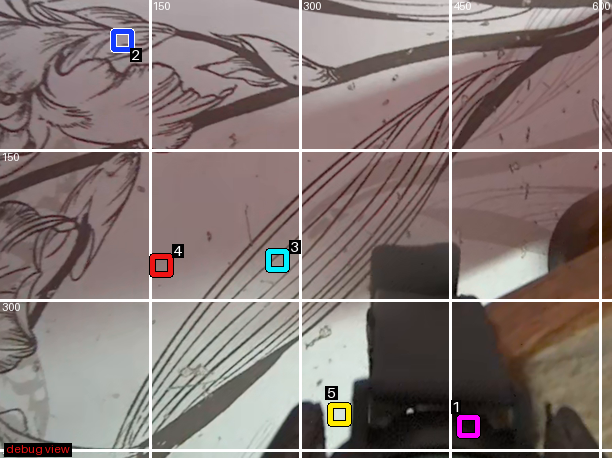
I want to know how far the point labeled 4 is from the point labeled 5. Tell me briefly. Somewhere around 7 cm.
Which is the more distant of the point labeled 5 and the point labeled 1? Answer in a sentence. The point labeled 5 is farther.
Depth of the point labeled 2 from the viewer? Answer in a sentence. The depth is 19 cm.
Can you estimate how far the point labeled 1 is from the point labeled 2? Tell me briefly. About 17 cm apart.
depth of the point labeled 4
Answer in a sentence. The point labeled 4 sits about 19 cm away.
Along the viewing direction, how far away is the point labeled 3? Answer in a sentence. It's about 19 cm away.
